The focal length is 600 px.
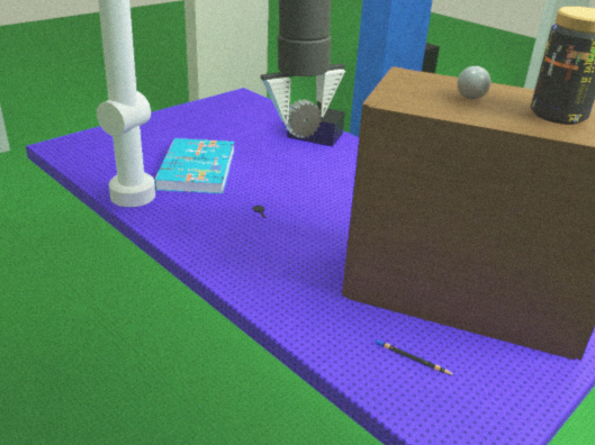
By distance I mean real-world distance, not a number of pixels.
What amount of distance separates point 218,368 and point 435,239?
45.94 inches

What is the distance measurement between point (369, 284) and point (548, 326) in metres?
0.23

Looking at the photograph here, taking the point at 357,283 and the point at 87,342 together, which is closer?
the point at 357,283

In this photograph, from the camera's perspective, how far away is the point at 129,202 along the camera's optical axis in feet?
3.39

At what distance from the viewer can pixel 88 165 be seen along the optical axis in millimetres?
1165

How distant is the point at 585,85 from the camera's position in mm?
658

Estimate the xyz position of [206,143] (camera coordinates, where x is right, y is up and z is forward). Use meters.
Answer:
(-0.185, 0.161, 1.225)

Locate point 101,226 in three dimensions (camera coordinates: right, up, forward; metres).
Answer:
(-0.770, -0.015, 2.379)

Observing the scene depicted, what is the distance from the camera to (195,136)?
4.268 ft

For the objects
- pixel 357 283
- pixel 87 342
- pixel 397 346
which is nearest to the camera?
pixel 397 346

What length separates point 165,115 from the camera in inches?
54.79

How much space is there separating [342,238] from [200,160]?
0.34m

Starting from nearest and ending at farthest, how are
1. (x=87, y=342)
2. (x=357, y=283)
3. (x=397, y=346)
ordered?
(x=397, y=346), (x=357, y=283), (x=87, y=342)

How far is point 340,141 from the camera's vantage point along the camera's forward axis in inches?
51.87

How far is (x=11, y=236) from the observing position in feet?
7.52

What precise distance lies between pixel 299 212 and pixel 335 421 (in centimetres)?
80.9

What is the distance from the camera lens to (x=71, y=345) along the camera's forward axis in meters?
1.83

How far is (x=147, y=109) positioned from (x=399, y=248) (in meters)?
0.48

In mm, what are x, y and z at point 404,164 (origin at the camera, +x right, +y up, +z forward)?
(129, 70, 727)

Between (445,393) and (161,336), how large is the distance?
51.60 inches

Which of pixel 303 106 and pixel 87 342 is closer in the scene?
pixel 303 106

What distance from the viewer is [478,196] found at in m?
0.71
